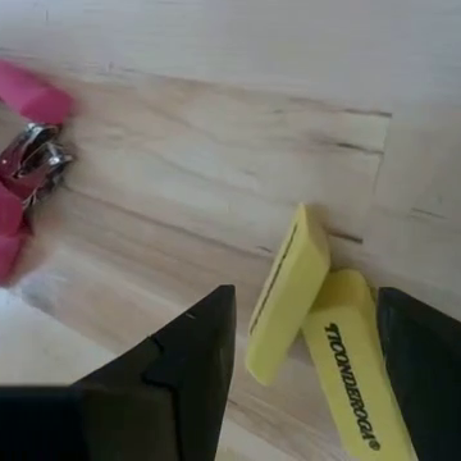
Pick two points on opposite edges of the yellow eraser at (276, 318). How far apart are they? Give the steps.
True size ≈ 5.3 cm
Endpoints: (251, 374), (319, 225)
Size in pixels = sqrt((319 - 251)^2 + (374 - 225)^2) = 164 px
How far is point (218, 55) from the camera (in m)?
0.135
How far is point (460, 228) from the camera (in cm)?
10.9
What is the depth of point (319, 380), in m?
0.145
